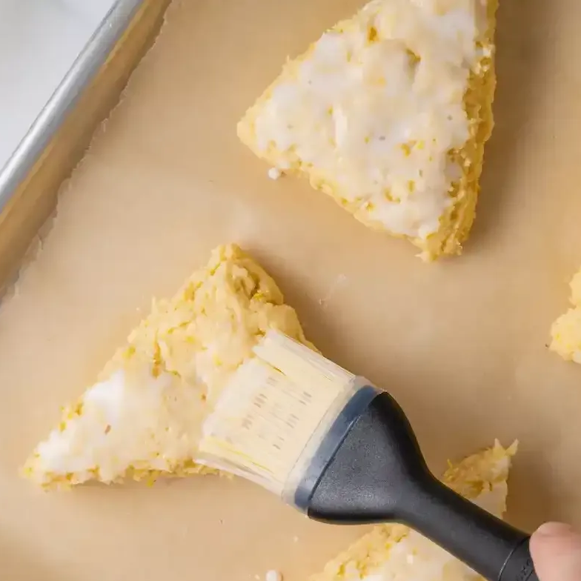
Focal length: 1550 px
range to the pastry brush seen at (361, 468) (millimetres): 418
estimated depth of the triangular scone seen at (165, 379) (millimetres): 462
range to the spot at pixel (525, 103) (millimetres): 478
